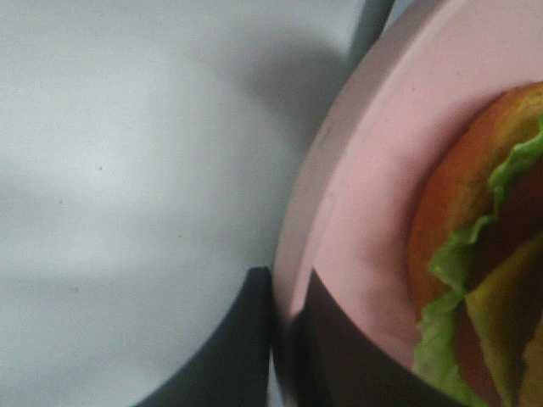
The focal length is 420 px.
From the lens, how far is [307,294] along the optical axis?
9.4 cm

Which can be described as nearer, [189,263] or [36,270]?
[36,270]

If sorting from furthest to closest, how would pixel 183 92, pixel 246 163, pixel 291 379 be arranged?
pixel 246 163, pixel 183 92, pixel 291 379

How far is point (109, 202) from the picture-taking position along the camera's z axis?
0.154 metres

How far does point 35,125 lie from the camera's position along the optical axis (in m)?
0.131

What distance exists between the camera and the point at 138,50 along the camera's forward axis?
0.486 ft

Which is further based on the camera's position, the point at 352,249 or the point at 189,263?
the point at 189,263

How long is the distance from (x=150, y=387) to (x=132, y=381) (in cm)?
1.1

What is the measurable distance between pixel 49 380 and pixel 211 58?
0.135m

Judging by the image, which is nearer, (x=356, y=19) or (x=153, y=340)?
(x=153, y=340)

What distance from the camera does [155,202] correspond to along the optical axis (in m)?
0.167

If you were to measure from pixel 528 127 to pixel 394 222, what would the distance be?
0.161 feet

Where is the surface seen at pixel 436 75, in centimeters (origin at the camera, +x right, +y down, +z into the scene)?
(4.7, -3.2, 12.1)

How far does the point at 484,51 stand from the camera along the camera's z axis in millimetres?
124

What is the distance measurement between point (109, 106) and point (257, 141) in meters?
0.071

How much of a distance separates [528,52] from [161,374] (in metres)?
0.191

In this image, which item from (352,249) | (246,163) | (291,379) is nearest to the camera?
(291,379)

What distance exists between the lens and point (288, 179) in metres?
0.218

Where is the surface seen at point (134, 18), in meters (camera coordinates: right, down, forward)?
(-0.046, -0.057, 0.144)

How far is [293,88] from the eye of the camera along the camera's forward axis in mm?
204

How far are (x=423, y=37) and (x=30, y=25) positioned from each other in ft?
0.358

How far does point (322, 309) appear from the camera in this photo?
0.089 meters

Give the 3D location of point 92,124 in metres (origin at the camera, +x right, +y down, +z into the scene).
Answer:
(-0.060, -0.021, 0.143)
